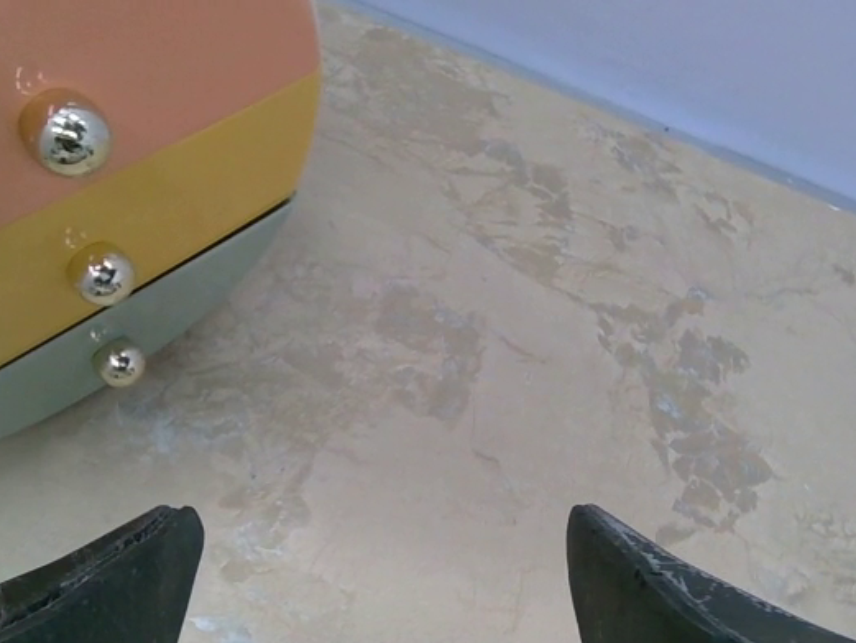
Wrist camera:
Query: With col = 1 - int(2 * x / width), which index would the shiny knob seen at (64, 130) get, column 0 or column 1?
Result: column 1
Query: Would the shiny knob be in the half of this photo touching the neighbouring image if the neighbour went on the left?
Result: yes
